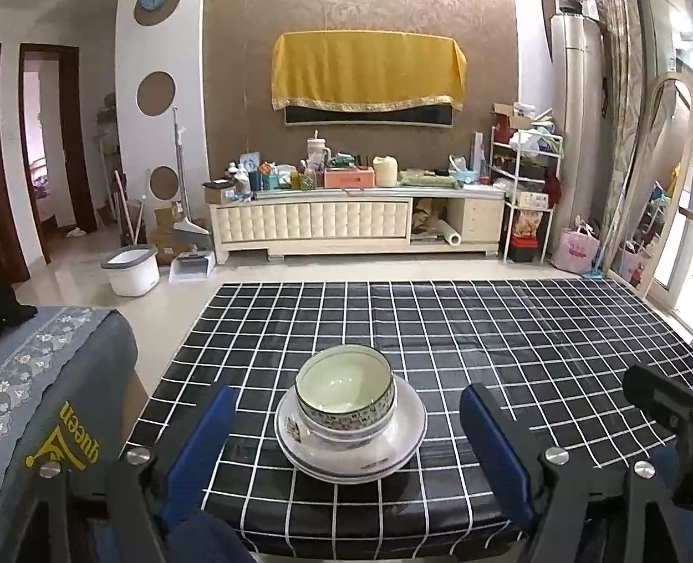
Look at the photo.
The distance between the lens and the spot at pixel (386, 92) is 177 cm.
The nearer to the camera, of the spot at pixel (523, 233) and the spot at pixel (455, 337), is the spot at pixel (455, 337).
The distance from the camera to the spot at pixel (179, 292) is 161 cm.
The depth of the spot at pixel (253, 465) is 36 cm.
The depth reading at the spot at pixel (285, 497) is 32 cm.
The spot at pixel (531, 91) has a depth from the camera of 177 cm.
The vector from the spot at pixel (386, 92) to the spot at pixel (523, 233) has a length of 117 cm.
